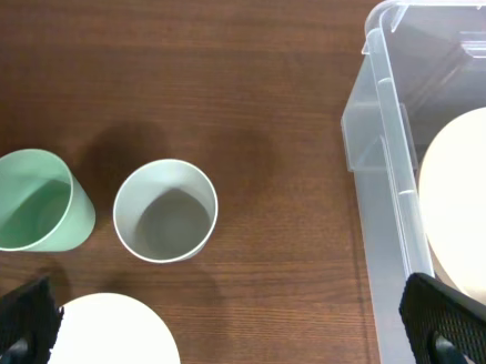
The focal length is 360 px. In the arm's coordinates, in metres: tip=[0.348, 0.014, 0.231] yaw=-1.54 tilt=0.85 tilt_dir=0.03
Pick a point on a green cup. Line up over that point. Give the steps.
Green cup: at (31, 210)
Going straight down, the gripper lands at: (230, 309)
Gap right in the image ≈ -0.184 m
Gap up in the image ≈ 0.082 m
Image right, in the arm's axes = (cos(yaw), sin(yaw)) = (cos(-1.54), sin(-1.54)) = (0.031, -1.000)
Image up, in the arm's axes = (-sin(yaw), cos(yaw)) = (1.000, 0.031)
Move = gap right × image right + gap up × image up = -0.184 × (0.031, -1.000) + 0.082 × (1.000, 0.031) = (0.076, 0.187) m
Goal = tip + move = (0.348, 0.014) + (0.076, 0.187) = (0.424, 0.201) m
Distance to move = √(0.076² + 0.187²) = 0.202 m
Lined up to begin with (within 0.02 m)? 0.202 ≥ 0.02, so no
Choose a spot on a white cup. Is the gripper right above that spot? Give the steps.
White cup: at (164, 212)
Going straight down, the gripper lands at: (230, 309)
Gap right in the image ≈ -0.064 m
Gap up in the image ≈ 0.087 m
Image right, in the arm's axes = (cos(yaw), sin(yaw)) = (cos(-1.54), sin(-1.54)) = (0.031, -1.000)
Image up, in the arm's axes = (-sin(yaw), cos(yaw)) = (1.000, 0.031)
Move = gap right × image right + gap up × image up = -0.064 × (0.031, -1.000) + 0.087 × (1.000, 0.031) = (0.085, 0.067) m
Goal = tip + move = (0.348, 0.014) + (0.085, 0.067) = (0.433, 0.081) m
Distance to move = √(0.085² + 0.067²) = 0.108 m
Lined up (within 0.02 m)? 0.108 ≥ 0.02, so no
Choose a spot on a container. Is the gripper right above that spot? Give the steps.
Container: at (463, 56)
Going straight down, the gripper lands at: (230, 309)
Gap right in the image ≈ 0.198 m
Gap up in the image ≈ 0.206 m
Image right, in the arm's axes = (cos(yaw), sin(yaw)) = (cos(-1.54), sin(-1.54)) = (0.031, -1.000)
Image up, in the arm's axes = (-sin(yaw), cos(yaw)) = (1.000, 0.031)
Move = gap right × image right + gap up × image up = 0.198 × (0.031, -1.000) + 0.206 × (1.000, 0.031) = (0.212, -0.192) m
Goal = tip + move = (0.348, 0.014) + (0.212, -0.192) = (0.560, -0.178) m
Distance to move = √(0.212² + (-0.192)²) = 0.286 m
Lined up (within 0.02 m)? 0.286 ≥ 0.02, so no
